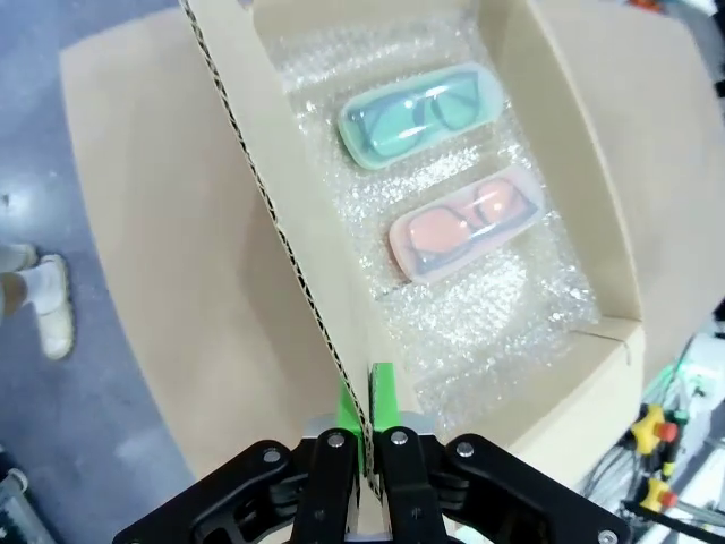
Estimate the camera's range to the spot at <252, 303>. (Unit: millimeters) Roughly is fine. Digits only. 324
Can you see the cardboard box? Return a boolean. True
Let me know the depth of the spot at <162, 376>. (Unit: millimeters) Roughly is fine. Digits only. 299
